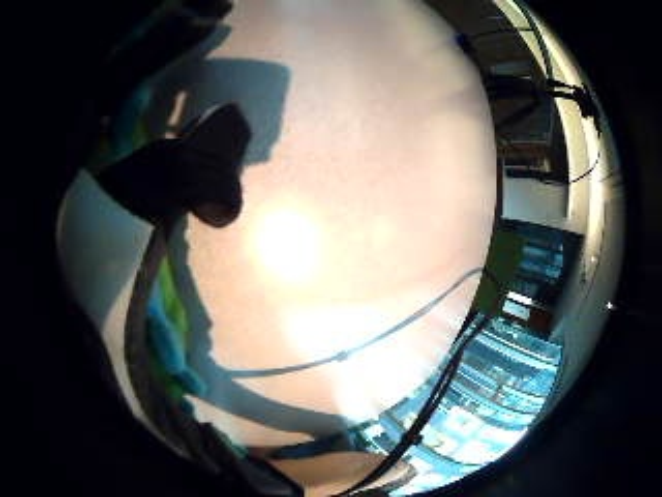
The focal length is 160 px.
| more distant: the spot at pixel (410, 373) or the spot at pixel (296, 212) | The spot at pixel (410, 373). |
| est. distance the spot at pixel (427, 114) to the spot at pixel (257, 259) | 11.3 cm. |
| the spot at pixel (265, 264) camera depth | 5.1 cm. |
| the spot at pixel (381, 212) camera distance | 6.3 cm. |
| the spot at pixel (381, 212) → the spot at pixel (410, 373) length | 20.4 cm. |
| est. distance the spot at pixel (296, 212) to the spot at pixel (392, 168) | 4.4 cm. |
